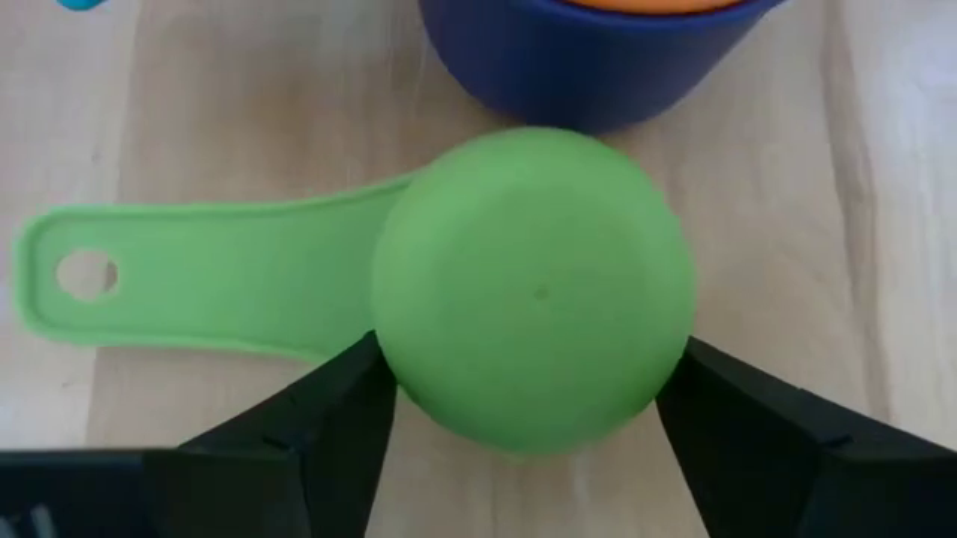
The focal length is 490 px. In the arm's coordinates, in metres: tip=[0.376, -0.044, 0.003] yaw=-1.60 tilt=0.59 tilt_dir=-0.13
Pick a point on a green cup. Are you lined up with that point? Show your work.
Green cup: at (533, 284)
Spot straight below the gripper: (527, 358)
Gap right in the image ≈ -0.003 m
Gap up in the image ≈ 0.010 m
Image right, in the arm's axes = (cos(yaw), sin(yaw)) = (cos(-1.60), sin(-1.60)) = (-0.029, -1.000)
Image up, in the arm's axes = (-sin(yaw), cos(yaw)) = (1.000, -0.029)
Move = gap right × image right + gap up × image up = -0.003 × (-0.029, -1.000) + 0.010 × (1.000, -0.029) = (0.010, 0.003) m
Goal = tip + move = (0.376, -0.044) + (0.010, 0.003) = (0.386, -0.041) m
Distance to move = √(0.010² + 0.003²) = 0.010 m
Lined up (within 0.02 m)? 0.010 < 0.02, so yes
